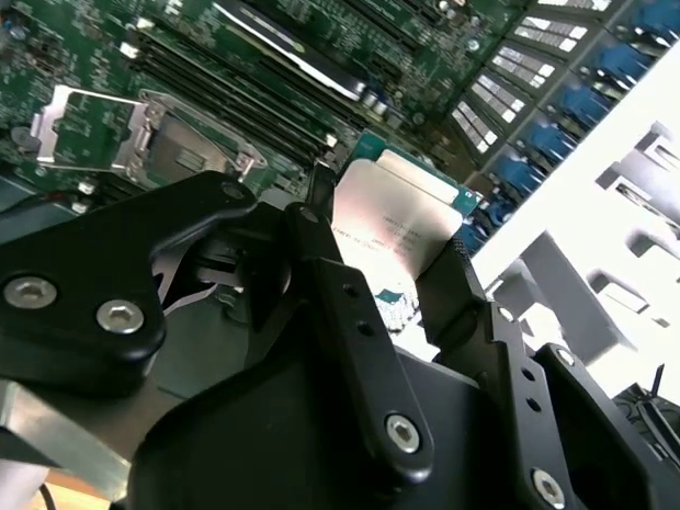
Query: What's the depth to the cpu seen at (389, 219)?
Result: 14.4cm
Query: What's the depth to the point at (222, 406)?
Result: 6.4cm
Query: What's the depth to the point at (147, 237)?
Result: 8.3cm
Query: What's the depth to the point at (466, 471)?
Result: 7.2cm
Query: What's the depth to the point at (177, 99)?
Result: 31.1cm
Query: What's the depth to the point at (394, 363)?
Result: 7.7cm
